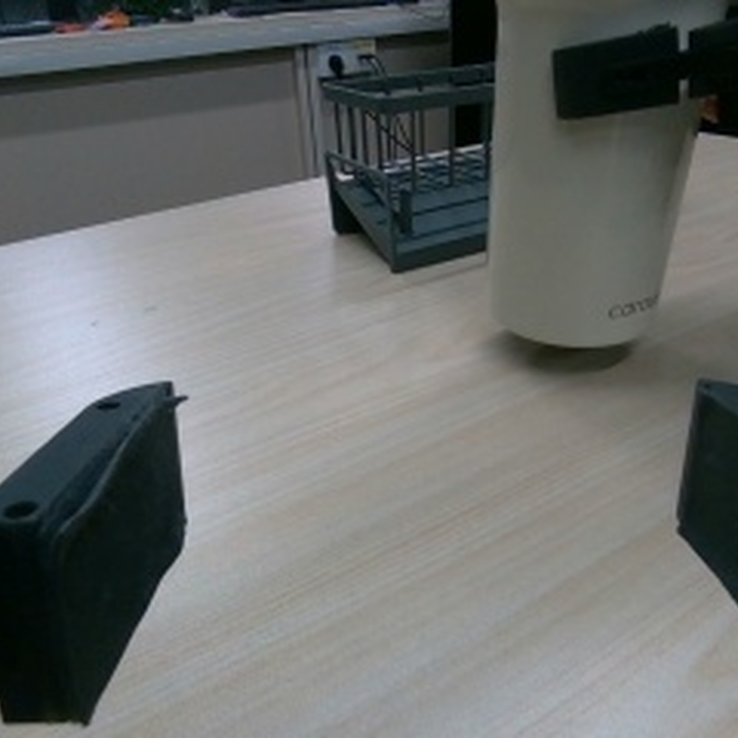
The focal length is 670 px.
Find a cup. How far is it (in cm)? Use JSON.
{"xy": [579, 198], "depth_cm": 25.8}
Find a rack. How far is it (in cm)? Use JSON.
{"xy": [413, 170], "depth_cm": 46.4}
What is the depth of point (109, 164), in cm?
156.9
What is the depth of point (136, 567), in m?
0.083
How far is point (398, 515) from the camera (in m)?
0.233
